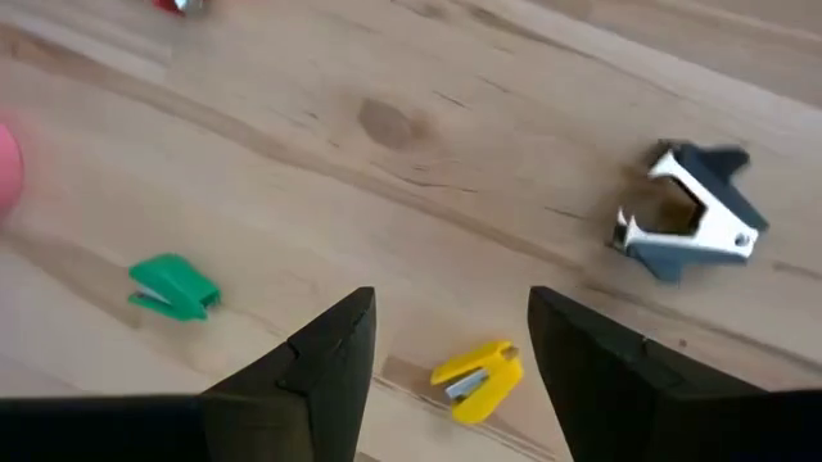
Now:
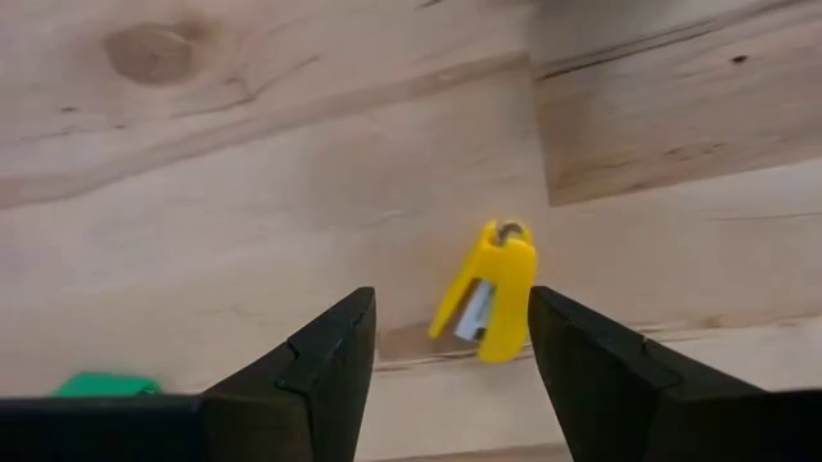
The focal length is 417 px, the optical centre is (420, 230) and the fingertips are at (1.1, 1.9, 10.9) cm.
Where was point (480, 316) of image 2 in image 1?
[467, 389]
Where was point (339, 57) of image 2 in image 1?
[485, 199]
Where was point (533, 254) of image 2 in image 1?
[520, 374]
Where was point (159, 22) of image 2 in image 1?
[403, 113]
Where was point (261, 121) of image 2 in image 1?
[418, 199]
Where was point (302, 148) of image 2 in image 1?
[430, 229]
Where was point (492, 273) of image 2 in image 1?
[491, 369]
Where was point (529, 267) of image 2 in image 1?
[514, 380]
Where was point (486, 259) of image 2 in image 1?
[493, 360]
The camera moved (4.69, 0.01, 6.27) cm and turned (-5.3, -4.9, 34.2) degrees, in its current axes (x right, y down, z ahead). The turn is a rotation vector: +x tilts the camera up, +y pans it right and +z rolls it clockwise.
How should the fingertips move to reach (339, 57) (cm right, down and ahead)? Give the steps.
In image 1: (485, 199)
Lens distortion: small
Corrected for the turn = (485, 199) rotated by (5.3, 4.9, -34.2) degrees = (480, 119)
Parallax in x = 480 - 339 = 141 px
Pixels from centre = 480 - 420 = 60 px
Depth = (focal length * move right - pixels from centre * move ahead) / parallax = (417 * 4.69 - 60 * 6.27) / 141 = (1955.73 - 376.2) / 141 = 1579.53 / 141 = 11.2 cm
Right of the camera = (x - centre x) * depth / focal length = (339 - 420) * 11.2 / 417 = -2.2 cm
Down from the camera = (y - centre y) * depth / focal length = (57 - 230) * 11.2 / 417 = -4.6 cm
Offset = (right, down, depth) - fingertips = (-2.2, -4.6, 11.2) - (1.1, 1.9, 10.9) = (-3.3, -6.5, 0.3) cm
Is that point where the fingertips would close? no
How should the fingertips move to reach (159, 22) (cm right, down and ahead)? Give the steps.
In image 1: (403, 113)
Lens distortion: small
Corrected for the turn = (403, 113) rotated by (5.3, 4.9, -34.2) degrees = (361, 94)
Parallax in x = 361 - 159 = 202 px
Pixels from centre = 361 - 420 = -59 px
Depth = (focal length * move right - pixels from centre * move ahead) / parallax = (417 * 4.69 - (-59) * 6.27) / 202 = (1955.73 - (-369.93)) / 202 = 2325.66 / 202 = 11.5 cm
Right of the camera = (x - centre x) * depth / focal length = (159 - 420) * 11.5 / 417 = -7.2 cm
Down from the camera = (y - centre y) * depth / focal length = (22 - 230) * 11.5 / 417 = -5.7 cm
Offset = (right, down, depth) - fingertips = (-7.2, -5.7, 11.5) - (1.1, 1.9, 10.9) = (-8.3, -7.6, 0.6) cm
Is that point where the fingertips would close? no
